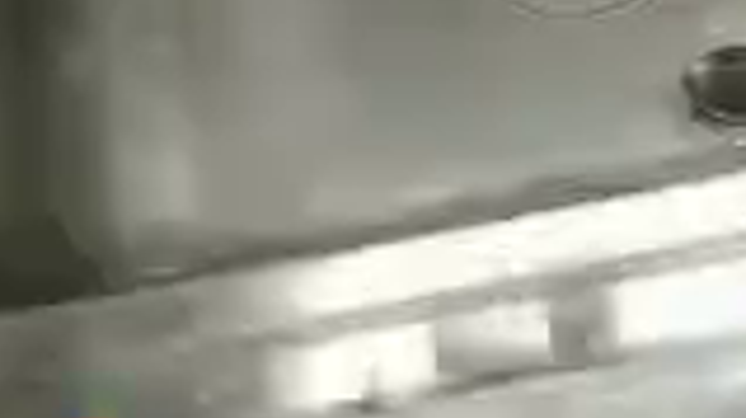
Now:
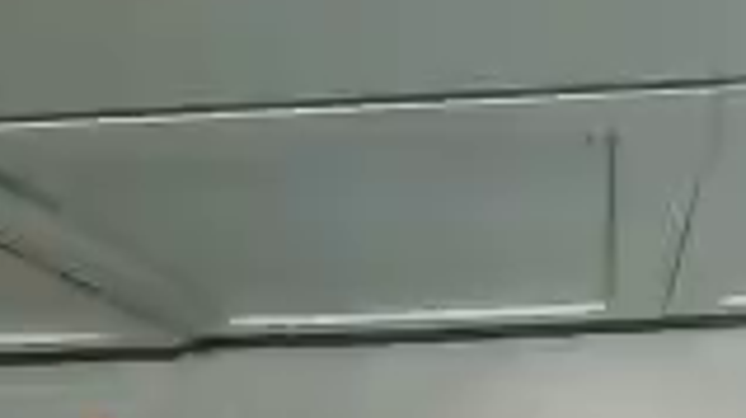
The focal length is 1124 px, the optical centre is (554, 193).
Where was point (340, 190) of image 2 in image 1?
out of view
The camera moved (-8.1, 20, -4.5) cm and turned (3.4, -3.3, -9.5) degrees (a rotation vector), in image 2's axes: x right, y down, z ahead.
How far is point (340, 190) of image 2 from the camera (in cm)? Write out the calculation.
In image 1: out of view, so can't triangulate
Depth by eye ≈ 65.6 cm
